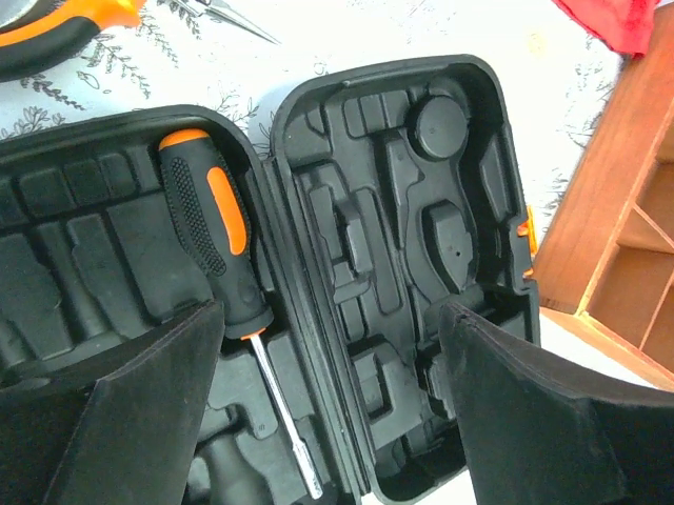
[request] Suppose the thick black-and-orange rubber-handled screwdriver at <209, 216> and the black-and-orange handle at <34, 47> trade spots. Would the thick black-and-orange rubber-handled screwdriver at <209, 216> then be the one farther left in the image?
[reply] Yes
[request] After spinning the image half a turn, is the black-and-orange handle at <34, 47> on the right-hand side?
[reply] Yes
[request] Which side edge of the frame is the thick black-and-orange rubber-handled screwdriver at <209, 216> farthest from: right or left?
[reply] Right
